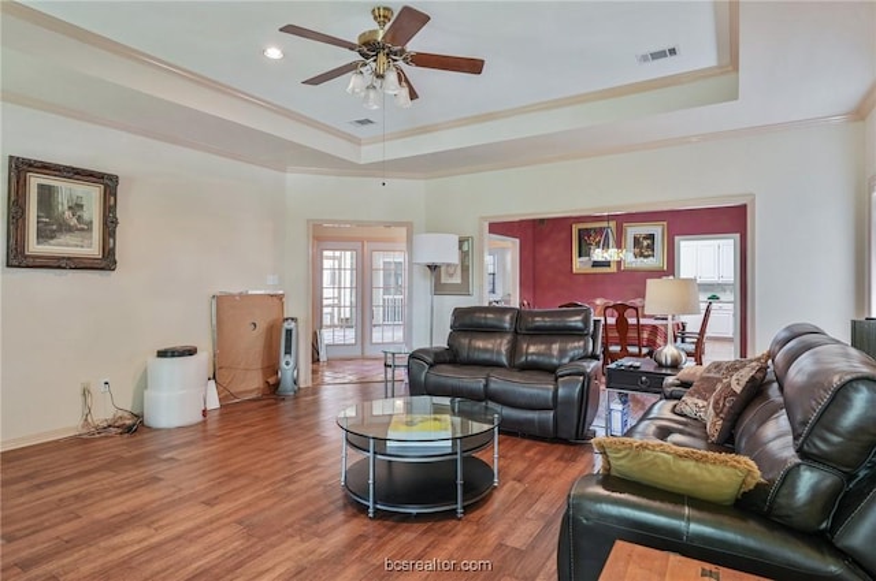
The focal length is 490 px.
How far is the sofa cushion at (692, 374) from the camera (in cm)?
338.3
